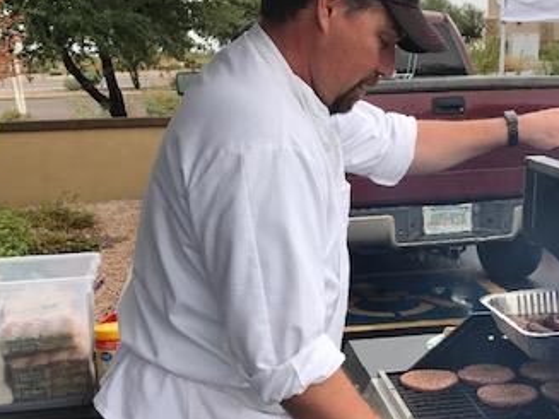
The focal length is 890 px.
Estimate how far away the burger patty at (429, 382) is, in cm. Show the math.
Edge pixels: (399, 380), (458, 380)
Physical size ≈ 14.0 cm
Size in the image = 458 - 399 = 59 px
Depth = focal length * physical size / size in the image = 890 * 14.0 / 59 = 211.2 cm
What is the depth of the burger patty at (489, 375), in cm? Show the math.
Edge pixels: (458, 377), (513, 371)
Physical size ≈ 13.0 cm
Size in the image = sqrt((513 - 458)^2 + (377 - 371)^2) = 55 px
Depth = focal length * physical size / size in the image = 890 * 13.0 / 55 = 210.4 cm
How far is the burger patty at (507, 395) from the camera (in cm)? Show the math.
Edge pixels: (477, 397), (538, 393)
Physical size ≈ 13.4 cm
Size in the image = sqrt((538 - 477)^2 + (397 - 393)^2) = 61 px
Depth = focal length * physical size / size in the image = 890 * 13.4 / 61 = 195.5 cm
